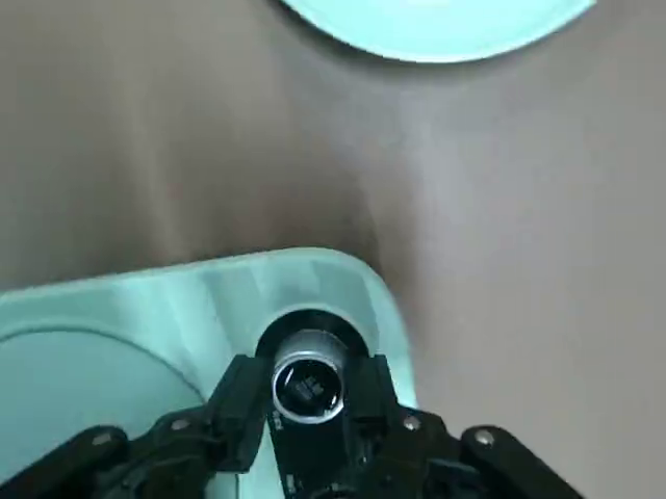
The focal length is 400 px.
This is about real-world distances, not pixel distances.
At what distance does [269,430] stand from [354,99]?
0.553ft

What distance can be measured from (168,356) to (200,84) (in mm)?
139

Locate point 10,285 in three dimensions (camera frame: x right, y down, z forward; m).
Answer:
(-0.196, 0.019, 0.240)

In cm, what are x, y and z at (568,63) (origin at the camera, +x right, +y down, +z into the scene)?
(11.6, -9.5, 19.9)

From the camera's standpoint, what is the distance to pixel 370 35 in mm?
183

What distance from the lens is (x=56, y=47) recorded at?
0.693 ft

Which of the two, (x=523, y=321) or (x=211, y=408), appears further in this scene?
(x=523, y=321)

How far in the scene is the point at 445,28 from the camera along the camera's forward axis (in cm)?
18.8

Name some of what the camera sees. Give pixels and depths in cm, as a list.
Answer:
- knob (308,388): 15.9 cm

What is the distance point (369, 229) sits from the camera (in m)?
0.22

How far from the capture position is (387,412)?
0.365 feet

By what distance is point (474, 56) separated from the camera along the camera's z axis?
0.17 meters

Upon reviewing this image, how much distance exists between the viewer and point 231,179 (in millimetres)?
220

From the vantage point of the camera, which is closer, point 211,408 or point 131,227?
point 211,408

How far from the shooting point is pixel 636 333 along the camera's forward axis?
0.732 feet

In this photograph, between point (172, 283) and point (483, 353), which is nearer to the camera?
point (172, 283)

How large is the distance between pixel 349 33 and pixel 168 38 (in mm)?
98

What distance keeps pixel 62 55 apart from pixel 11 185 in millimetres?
79
